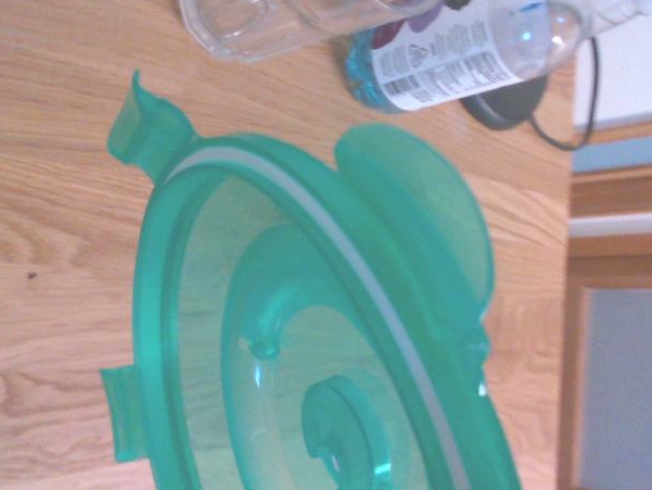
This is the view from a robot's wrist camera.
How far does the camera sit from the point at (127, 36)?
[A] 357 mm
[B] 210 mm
A

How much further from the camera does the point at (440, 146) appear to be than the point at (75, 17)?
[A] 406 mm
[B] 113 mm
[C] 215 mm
C

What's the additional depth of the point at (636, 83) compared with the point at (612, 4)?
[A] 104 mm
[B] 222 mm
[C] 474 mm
C

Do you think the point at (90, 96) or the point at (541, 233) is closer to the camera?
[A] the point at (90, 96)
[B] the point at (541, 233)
A

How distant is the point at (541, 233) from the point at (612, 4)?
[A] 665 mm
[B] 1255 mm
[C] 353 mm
C

